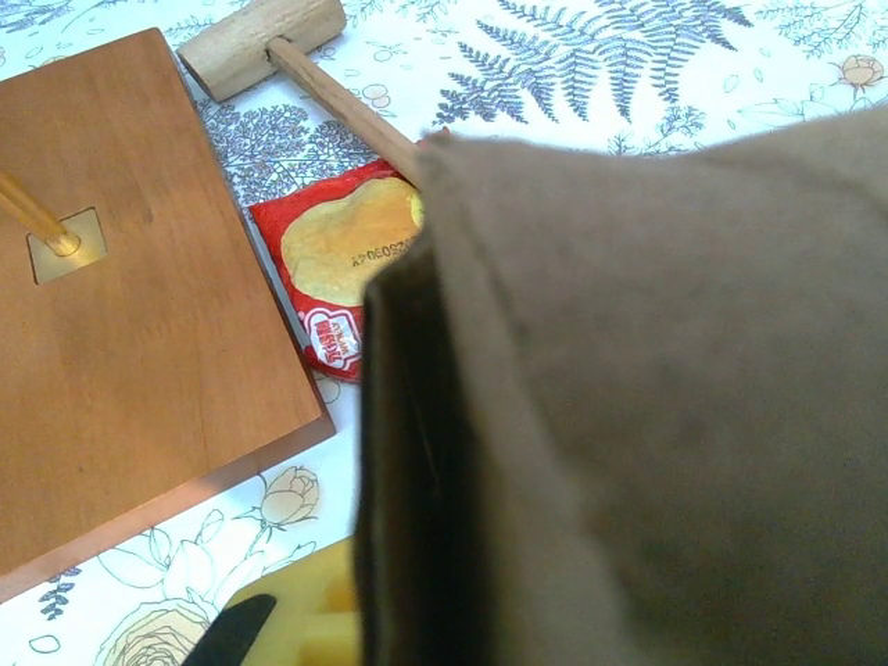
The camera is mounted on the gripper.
If you had to nudge the wooden mallet @ (x=264, y=42) out of the gripper's reach, which direction, right or left, in the camera frame would you nudge it?
(A) left
(B) right
A
Imagine arms parked at each side of the frame. Which arm, left or right, would need to stretch less to reach the wooden mallet @ (x=264, y=42)?
(A) right
(B) left
B
